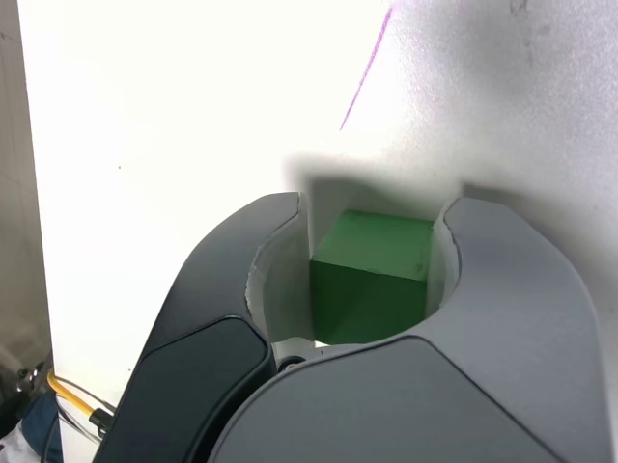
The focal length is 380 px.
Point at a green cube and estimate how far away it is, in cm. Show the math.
Position in the image: (370, 265)
Endpoints: (310, 274), (426, 285)
Apparent size = sqrt((426 - 310)**2 + (285 - 274)**2) = 117 px
True size ~ 3.6 cm
Distance = focal length * true size / apparent size = 380 * 3.6 / 117 = 11.7 cm
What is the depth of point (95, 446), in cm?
46.5
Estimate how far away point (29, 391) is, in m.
2.54
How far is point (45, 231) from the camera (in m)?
0.26
